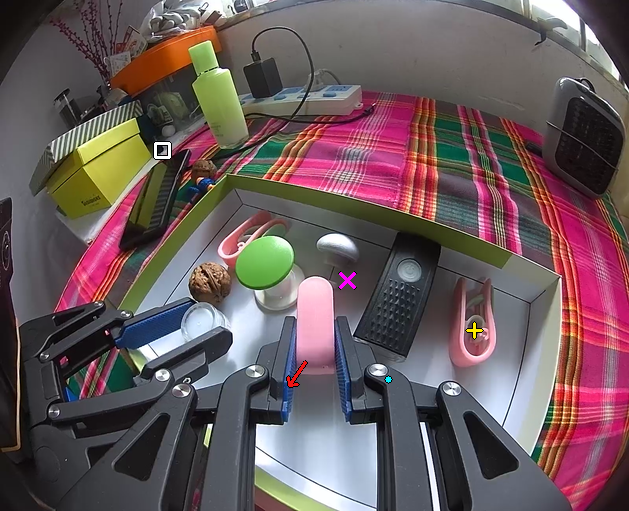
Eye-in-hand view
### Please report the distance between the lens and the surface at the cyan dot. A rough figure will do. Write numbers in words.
Seven centimetres.

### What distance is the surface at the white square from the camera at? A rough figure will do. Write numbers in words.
Thirty-seven centimetres.

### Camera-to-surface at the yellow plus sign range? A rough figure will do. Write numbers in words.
Ten centimetres.

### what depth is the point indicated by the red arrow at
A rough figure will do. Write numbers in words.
Eight centimetres.

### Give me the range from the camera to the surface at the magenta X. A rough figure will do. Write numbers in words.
Fourteen centimetres.

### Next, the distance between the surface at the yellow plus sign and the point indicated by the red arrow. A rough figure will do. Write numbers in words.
Nine centimetres.

